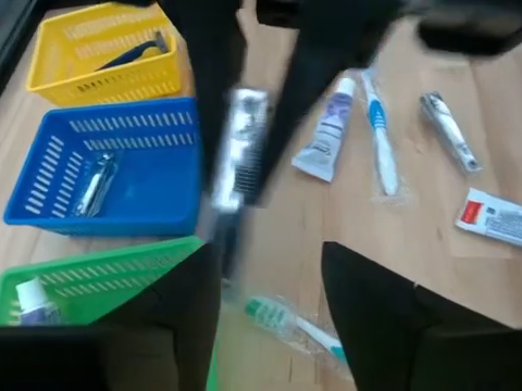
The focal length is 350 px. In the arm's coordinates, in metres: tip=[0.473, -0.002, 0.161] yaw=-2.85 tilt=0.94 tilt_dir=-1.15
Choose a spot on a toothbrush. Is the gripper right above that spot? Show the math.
Toothbrush: pixel (272, 315)
Where the gripper would land: (298, 351)
Offset right in the image ≈ -0.016 m
Offset up in the image ≈ 0.021 m
Image right, in the arm's axes = (cos(yaw), sin(yaw)) = (cos(-2.85), sin(-2.85)) = (-0.958, -0.287)
Image up, in the arm's axes = (-sin(yaw), cos(yaw)) = (0.287, -0.958)
Move = offset right · image right + offset up · image up = -0.016 · (-0.958, -0.287) + 0.021 · (0.287, -0.958) = (0.021, -0.016) m
Goal = tip + move = (0.473, -0.002) + (0.021, -0.016) = (0.494, -0.018) m
Distance to move = √(0.021² + (-0.016)²) = 0.026 m
Lined up (within 0.02 m)? 0.026 ≥ 0.02, so no
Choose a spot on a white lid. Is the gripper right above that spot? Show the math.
White lid: pixel (33, 298)
Where the gripper would land: (298, 351)
Offset right in the image ≈ -0.177 m
Offset up in the image ≈ 0.030 m
Image right, in the arm's axes = (cos(yaw), sin(yaw)) = (cos(-2.85), sin(-2.85)) = (-0.958, -0.287)
Image up, in the arm's axes = (-sin(yaw), cos(yaw)) = (0.287, -0.958)
Move = offset right · image right + offset up · image up = -0.177 · (-0.958, -0.287) + 0.030 · (0.287, -0.958) = (0.178, 0.022) m
Goal = tip + move = (0.473, -0.002) + (0.178, 0.022) = (0.651, 0.020) m
Distance to move = √(0.178² + 0.022²) = 0.179 m
Lined up (within 0.02 m)? 0.179 ≥ 0.02, so no
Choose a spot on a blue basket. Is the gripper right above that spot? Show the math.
Blue basket: pixel (146, 130)
Where the gripper would land: (298, 351)
Offset right in the image ≈ -0.122 m
Offset up in the image ≈ 0.186 m
Image right, in the arm's axes = (cos(yaw), sin(yaw)) = (cos(-2.85), sin(-2.85)) = (-0.958, -0.287)
Image up, in the arm's axes = (-sin(yaw), cos(yaw)) = (0.287, -0.958)
Move = offset right · image right + offset up · image up = -0.122 · (-0.958, -0.287) + 0.186 · (0.287, -0.958) = (0.170, -0.143) m
Goal = tip + move = (0.473, -0.002) + (0.170, -0.143) = (0.643, -0.145) m
Distance to move = √(0.170² + (-0.143)²) = 0.222 m
Lined up (within 0.02 m)? 0.222 ≥ 0.02, so no
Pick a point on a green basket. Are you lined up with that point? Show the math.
Green basket: pixel (92, 281)
Where the gripper would land: (298, 351)
Offset right in the image ≈ -0.146 m
Offset up in the image ≈ 0.046 m
Image right, in the arm's axes = (cos(yaw), sin(yaw)) = (cos(-2.85), sin(-2.85)) = (-0.958, -0.287)
Image up, in the arm's axes = (-sin(yaw), cos(yaw)) = (0.287, -0.958)
Move = offset right · image right + offset up · image up = -0.146 · (-0.958, -0.287) + 0.046 · (0.287, -0.958) = (0.153, -0.002) m
Goal = tip + move = (0.473, -0.002) + (0.153, -0.002) = (0.626, -0.004) m
Distance to move = √(0.153² + (-0.002)²) = 0.153 m
Lined up (within 0.02 m)? 0.153 ≥ 0.02, so no
